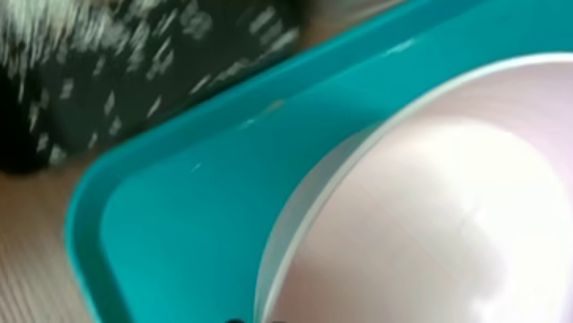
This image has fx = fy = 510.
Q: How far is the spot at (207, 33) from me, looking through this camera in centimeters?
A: 28.7cm.
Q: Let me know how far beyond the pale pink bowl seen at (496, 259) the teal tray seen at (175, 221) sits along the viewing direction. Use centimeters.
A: 14.1cm.
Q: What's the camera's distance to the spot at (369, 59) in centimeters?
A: 27.7cm.
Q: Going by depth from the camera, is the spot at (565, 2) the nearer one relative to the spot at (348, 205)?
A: Nope.
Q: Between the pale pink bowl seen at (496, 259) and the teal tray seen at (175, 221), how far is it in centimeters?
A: 18.4cm.
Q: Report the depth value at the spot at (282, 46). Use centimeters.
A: 28.1cm.
